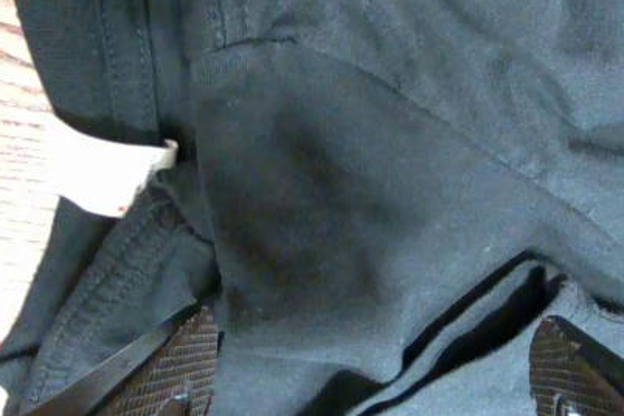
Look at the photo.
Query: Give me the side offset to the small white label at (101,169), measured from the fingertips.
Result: 79 millimetres left
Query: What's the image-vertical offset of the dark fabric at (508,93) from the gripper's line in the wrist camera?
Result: 22 millimetres up
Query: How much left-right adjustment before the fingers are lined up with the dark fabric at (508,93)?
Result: 40 millimetres right
